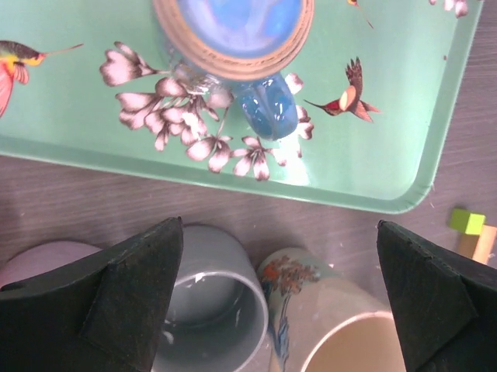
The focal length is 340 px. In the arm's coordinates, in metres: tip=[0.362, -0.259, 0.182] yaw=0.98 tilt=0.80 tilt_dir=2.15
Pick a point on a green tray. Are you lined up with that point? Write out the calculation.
Green tray: at (366, 167)
Going straight down, the gripper lands at: (219, 185)
Error right in the picture ~ 0.153 m
Error up in the picture ~ 0.010 m
Picture right, in the arm's axes = (cos(yaw), sin(yaw)) = (cos(0.98), sin(0.98)) = (0.557, 0.830)
Picture up, in the arm's axes = (-sin(yaw), cos(yaw)) = (-0.830, 0.557)
Move = error right * picture right + error up * picture up = 0.153 * (0.557, 0.830) + 0.010 * (-0.830, 0.557) = (0.077, 0.133) m
Goal = tip + move = (0.362, -0.259) + (0.077, 0.133) = (0.439, -0.126) m
Distance to move = sqrt(0.077**2 + 0.133**2) = 0.154 m
Lined up (within 0.02 m)? 0.154 >= 0.02, so no
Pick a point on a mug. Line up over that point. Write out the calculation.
Mug: at (231, 42)
Going straight down, the gripper lands at: (219, 185)
Error right in the picture ~ -0.012 m, ignoring height (the point only appears right of the landing spot because of the viewpoint)
Error up in the picture ~ 0.086 m
Picture right, in the arm's axes = (cos(yaw), sin(yaw)) = (cos(0.98), sin(0.98)) = (0.557, 0.830)
Picture up, in the arm's axes = (-sin(yaw), cos(yaw)) = (-0.830, 0.557)
Move = error right * picture right + error up * picture up = -0.012 * (0.557, 0.830) + 0.086 * (-0.830, 0.557) = (-0.078, 0.038) m
Goal = tip + move = (0.362, -0.259) + (-0.078, 0.038) = (0.284, -0.221) m
Distance to move = sqrt((-0.078)**2 + 0.038**2) = 0.087 m
Lined up already (within 0.02 m)? 0.087 >= 0.02, so no
